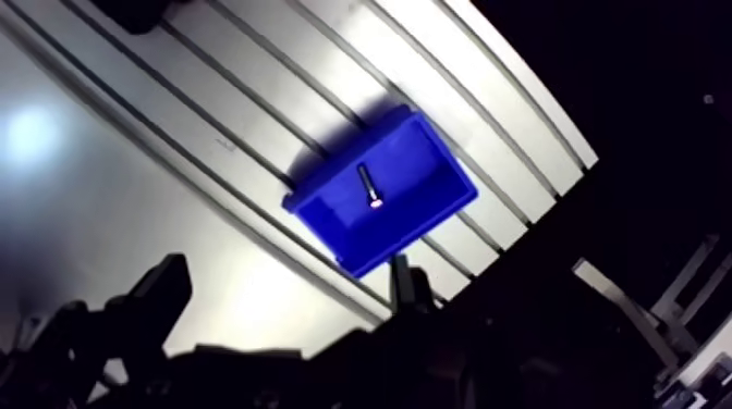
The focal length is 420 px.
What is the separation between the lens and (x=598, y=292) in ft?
5.402

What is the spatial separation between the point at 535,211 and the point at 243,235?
1.147 ft

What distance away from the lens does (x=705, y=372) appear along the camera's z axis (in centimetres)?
98.4

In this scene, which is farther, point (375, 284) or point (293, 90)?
point (375, 284)

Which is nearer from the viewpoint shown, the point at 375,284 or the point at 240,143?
the point at 240,143

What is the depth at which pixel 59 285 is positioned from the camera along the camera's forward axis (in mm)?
490

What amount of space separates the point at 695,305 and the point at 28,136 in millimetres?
2888

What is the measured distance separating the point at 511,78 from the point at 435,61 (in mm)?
89

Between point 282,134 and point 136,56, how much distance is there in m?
0.192

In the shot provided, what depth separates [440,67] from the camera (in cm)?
41.3

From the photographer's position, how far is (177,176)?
0.440 metres

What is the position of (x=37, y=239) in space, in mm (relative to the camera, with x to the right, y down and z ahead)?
(-458, 34, 458)

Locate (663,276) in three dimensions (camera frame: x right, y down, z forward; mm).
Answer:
(1547, 312, 1710)

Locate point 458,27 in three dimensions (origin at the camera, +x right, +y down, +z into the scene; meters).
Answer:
(0.098, -0.191, 0.386)

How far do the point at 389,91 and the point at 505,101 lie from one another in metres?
0.128

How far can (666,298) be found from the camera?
70.39 inches

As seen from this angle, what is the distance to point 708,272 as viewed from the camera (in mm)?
1813

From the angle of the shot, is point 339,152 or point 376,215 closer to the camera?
point 339,152

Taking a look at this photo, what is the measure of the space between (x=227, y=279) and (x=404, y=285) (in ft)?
1.309

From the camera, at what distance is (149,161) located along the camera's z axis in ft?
1.400

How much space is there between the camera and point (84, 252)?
470 millimetres
